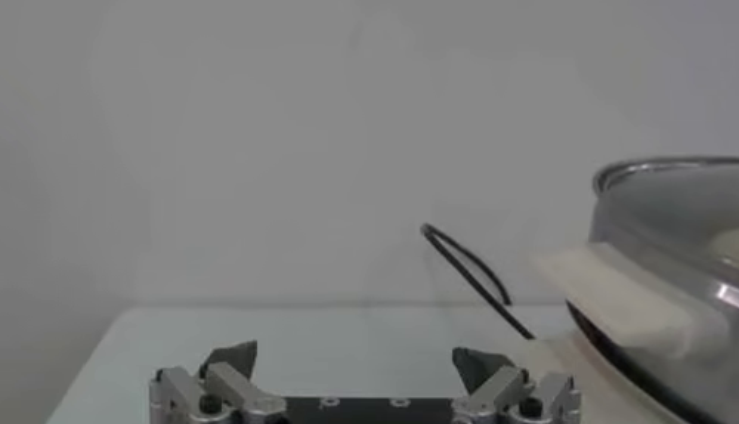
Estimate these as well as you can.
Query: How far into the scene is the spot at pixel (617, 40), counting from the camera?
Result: 50.8 centimetres
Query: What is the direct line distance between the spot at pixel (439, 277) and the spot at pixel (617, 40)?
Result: 30.0 centimetres
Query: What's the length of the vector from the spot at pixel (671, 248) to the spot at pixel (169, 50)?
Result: 42.2 centimetres
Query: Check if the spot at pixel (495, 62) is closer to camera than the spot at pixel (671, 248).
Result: no
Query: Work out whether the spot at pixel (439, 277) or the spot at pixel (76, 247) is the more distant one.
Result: the spot at pixel (439, 277)
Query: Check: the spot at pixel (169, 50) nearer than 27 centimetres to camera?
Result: no
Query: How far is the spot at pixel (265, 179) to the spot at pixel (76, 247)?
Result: 21.2 centimetres
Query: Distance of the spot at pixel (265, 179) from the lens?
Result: 49.8 centimetres
